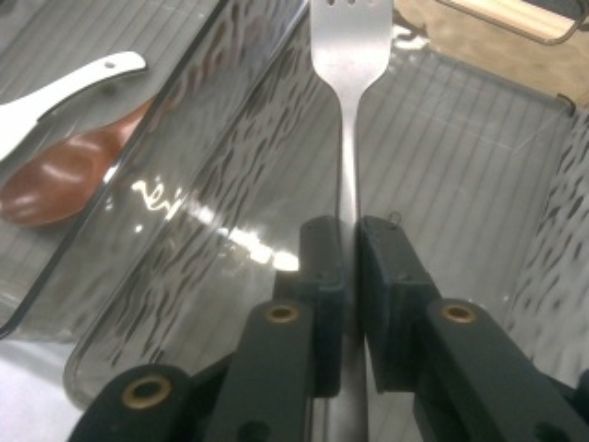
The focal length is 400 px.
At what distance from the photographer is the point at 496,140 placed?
9.31 inches

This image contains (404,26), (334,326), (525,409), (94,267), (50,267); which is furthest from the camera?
(404,26)

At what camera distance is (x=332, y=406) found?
0.083m

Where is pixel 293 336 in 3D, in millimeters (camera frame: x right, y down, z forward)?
(0, 18, 64)

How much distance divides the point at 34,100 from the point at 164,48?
0.262 ft

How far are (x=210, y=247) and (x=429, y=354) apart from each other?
143 millimetres

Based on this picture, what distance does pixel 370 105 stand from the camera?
24.2cm

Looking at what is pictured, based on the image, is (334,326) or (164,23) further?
(164,23)

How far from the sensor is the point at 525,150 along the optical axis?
0.770 ft

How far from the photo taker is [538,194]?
0.226 metres

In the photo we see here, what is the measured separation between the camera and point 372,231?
0.295ft

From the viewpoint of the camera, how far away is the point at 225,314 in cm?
20.3

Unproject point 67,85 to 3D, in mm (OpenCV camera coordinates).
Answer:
(-128, -76, 230)

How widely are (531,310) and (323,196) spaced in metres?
0.118

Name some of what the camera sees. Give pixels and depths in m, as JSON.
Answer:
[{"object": "metal fork", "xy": [348, 56], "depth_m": 0.099}]

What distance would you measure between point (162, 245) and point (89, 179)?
0.090 m

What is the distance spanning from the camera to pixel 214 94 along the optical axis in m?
0.198

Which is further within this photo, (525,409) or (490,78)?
(490,78)
